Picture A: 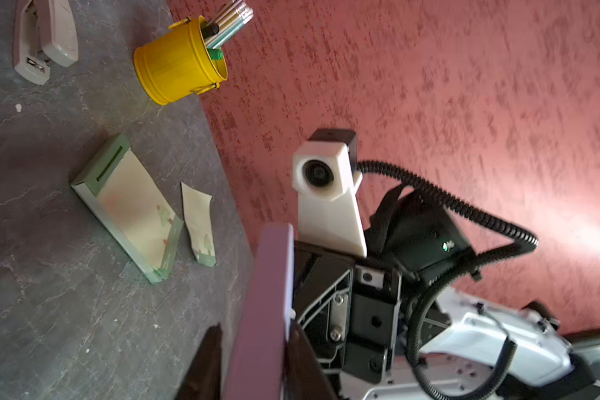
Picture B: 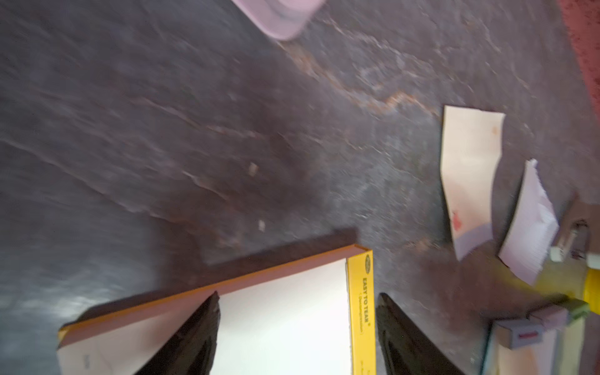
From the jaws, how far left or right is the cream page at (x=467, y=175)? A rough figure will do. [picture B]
right by 16 cm

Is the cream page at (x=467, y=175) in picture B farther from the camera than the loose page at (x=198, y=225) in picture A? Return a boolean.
false

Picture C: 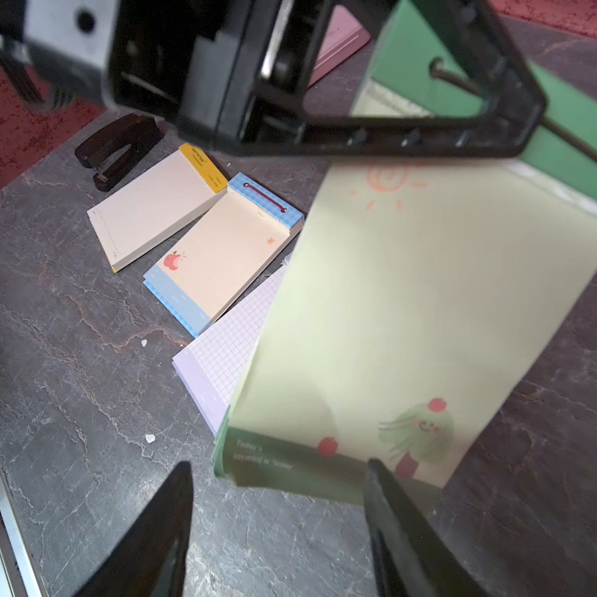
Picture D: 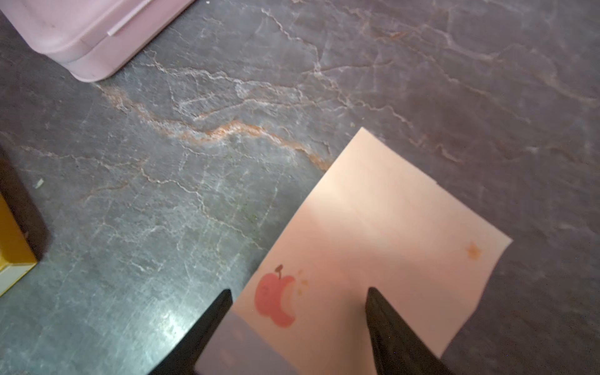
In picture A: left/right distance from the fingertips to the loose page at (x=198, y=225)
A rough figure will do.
left by 9 cm

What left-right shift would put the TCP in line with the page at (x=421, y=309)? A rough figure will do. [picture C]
right by 5 cm

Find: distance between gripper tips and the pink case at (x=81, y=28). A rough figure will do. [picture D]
17 cm

